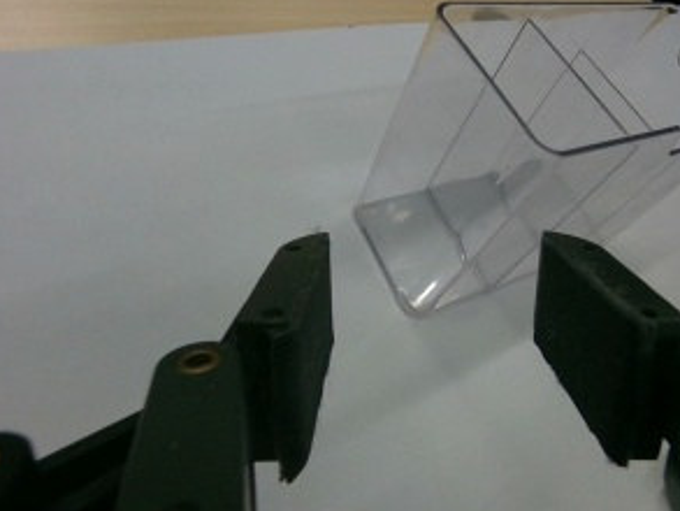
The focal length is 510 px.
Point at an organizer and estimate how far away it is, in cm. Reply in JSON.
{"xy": [537, 159], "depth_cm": 13.7}
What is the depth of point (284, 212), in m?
0.215
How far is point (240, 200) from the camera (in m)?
0.211
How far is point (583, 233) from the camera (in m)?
0.215
